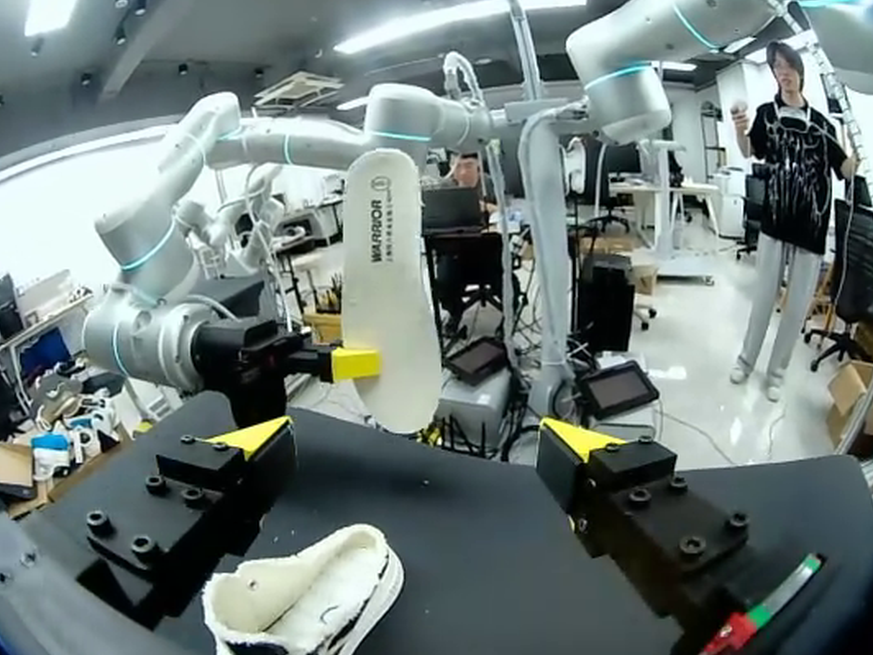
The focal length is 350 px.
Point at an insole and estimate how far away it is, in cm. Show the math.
Location: (388, 314)
Opposite edges: (343, 297), (421, 288)
Size in pixels = √((421 - 343)² + (297 - 288)²) = 79 px
Real size ≈ 6.8 cm
Depth = focal length × real size / size in pixels = 350 × 6.8 / 79 = 30.1 cm
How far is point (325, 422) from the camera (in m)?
0.492
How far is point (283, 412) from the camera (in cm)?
30.5
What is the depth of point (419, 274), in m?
0.278
